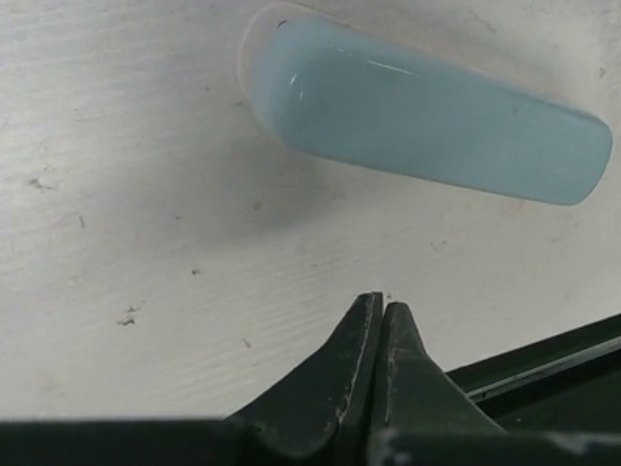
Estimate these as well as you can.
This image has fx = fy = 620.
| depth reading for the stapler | 15 centimetres |
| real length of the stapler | 11 centimetres |
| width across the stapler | 3 centimetres |
